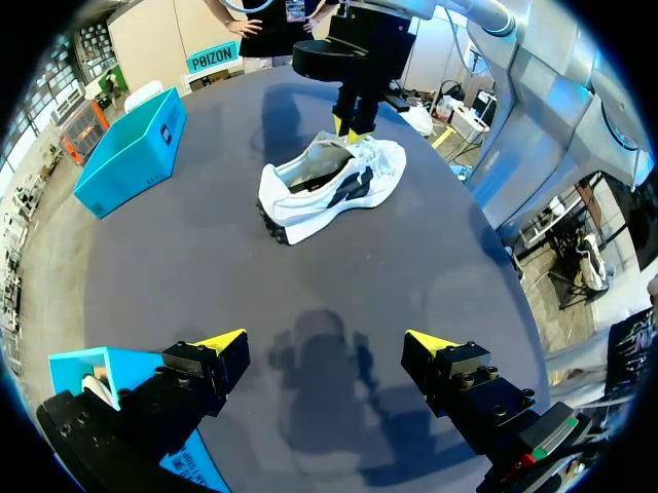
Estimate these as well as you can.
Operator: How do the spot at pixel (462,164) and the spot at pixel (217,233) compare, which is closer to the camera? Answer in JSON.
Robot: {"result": "spot at pixel (217,233)"}
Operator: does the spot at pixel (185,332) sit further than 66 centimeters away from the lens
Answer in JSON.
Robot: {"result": false}
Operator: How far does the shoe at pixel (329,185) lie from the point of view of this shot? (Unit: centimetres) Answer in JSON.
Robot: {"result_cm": 27.9}
